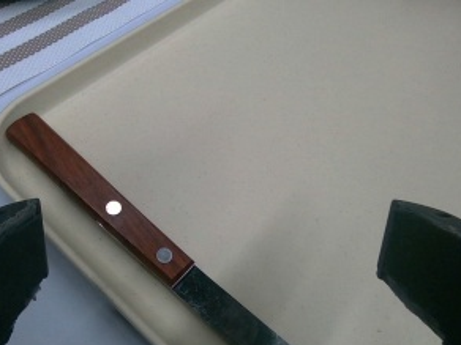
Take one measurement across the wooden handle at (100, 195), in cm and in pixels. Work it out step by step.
True span ≈ 1.4 cm
Opposite edges: (87, 210), (111, 185)
Span in the image = √((111 − 87)² + (210 − 185)²) = 35 px
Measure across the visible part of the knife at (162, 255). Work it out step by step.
True span ≈ 1.4 cm
Opposite edges: (150, 269), (174, 242)
Span in the image = √((174 − 150)² + (269 − 242)²) = 36 px
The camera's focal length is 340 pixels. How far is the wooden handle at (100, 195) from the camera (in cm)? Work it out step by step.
Depth = focal length × true span / span in the image = 340 × 1.4 / 35 = 13.6 cm
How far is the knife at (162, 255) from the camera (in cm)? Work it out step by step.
Depth = focal length × true span / span in the image = 340 × 1.4 / 36 = 13.2 cm
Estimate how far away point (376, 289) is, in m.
0.140
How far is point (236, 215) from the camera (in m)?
0.151
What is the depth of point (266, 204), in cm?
15.5
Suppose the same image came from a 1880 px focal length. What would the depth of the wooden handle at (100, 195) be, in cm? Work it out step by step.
Depth = focal length × true span / span in the image = 1880 × 1.4 / 35 = 75.2 cm
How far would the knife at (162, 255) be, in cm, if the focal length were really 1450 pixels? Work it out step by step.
Depth = focal length × true span / span in the image = 1450 × 1.4 / 36 = 56.4 cm
